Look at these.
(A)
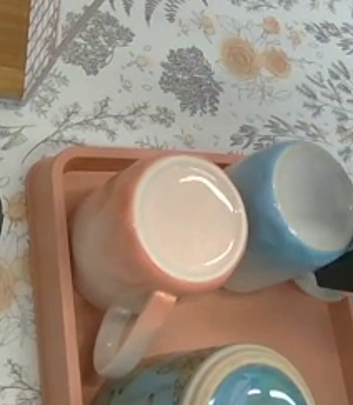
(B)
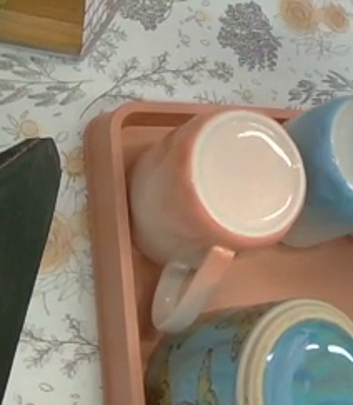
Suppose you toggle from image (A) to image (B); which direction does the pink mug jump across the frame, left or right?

Right.

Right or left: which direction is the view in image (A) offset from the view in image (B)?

Right.

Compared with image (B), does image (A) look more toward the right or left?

Right.

